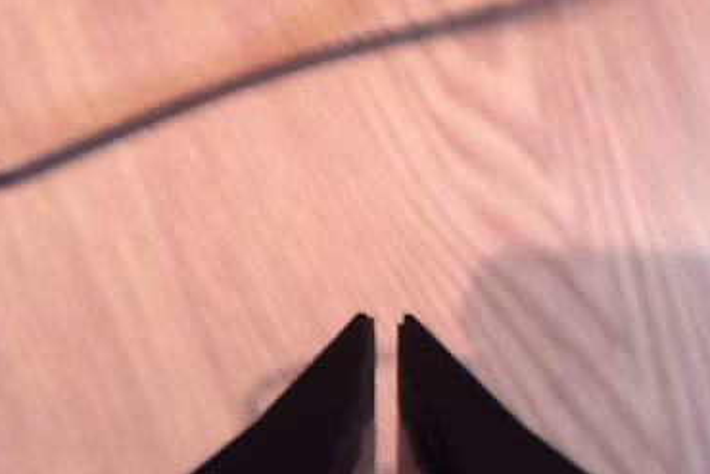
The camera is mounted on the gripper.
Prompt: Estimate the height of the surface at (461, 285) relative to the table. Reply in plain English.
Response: It's 0 mm up.

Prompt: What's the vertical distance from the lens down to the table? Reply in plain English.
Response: It's 254 mm up.

